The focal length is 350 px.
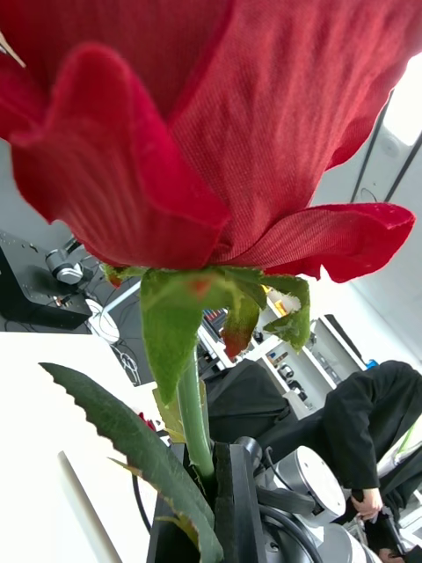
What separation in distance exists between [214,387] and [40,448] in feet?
4.509

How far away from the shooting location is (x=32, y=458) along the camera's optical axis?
20.79 inches

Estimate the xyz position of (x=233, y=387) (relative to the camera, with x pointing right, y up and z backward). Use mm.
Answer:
(134, -580, -1888)

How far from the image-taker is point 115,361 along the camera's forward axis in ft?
3.293

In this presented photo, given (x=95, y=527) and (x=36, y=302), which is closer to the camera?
(x=95, y=527)

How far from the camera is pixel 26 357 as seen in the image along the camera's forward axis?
0.670 metres

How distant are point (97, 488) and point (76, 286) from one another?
6.967 ft

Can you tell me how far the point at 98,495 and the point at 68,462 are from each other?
2.95 inches

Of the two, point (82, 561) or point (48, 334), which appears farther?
point (48, 334)

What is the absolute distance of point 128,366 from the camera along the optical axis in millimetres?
2937

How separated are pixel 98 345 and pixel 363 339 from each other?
16.429 ft

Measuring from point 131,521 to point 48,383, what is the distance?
295 mm

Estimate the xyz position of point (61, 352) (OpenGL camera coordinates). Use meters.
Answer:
(-0.338, -0.163, -0.789)

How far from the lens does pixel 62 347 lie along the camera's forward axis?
0.804m

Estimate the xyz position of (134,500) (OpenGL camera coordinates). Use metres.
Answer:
(-0.143, -0.417, -0.650)

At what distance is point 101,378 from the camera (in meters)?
0.869

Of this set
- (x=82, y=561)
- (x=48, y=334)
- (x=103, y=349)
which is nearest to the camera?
(x=82, y=561)

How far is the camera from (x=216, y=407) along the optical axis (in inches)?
72.42

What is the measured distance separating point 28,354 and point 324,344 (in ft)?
16.061

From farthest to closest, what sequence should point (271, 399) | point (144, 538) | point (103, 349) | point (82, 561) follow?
1. point (271, 399)
2. point (103, 349)
3. point (144, 538)
4. point (82, 561)

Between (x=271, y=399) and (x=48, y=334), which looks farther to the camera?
(x=271, y=399)

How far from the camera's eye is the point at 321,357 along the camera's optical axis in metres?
5.035

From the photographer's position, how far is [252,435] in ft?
6.273
